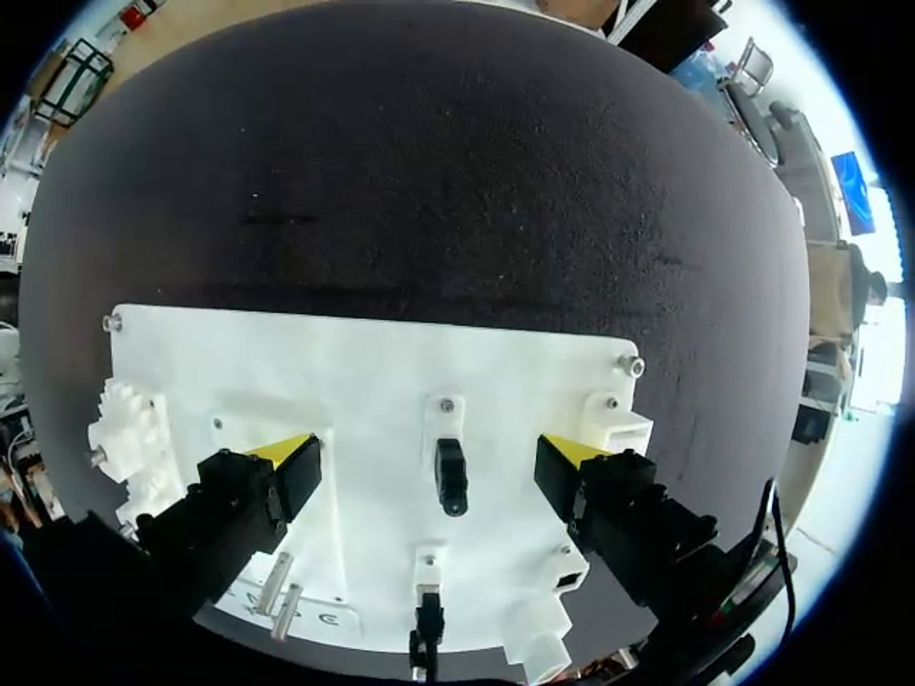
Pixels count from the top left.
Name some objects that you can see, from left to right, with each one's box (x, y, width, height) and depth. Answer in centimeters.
- white plastic board: [112, 304, 534, 348]; 11.4 cm
- white plastic bracket: [413, 545, 33, 61]; 12.2 cm
- white plastic bracket: [422, 394, 43, 80]; 11.5 cm
- black plastic connector: [435, 439, 34, 78]; 8.0 cm
- white plastic bracket: [539, 542, 50, 53]; 11.7 cm
- white plastic bracket: [578, 392, 75, 62]; 10.8 cm
- metal peg: [619, 356, 27, 23]; 11.7 cm

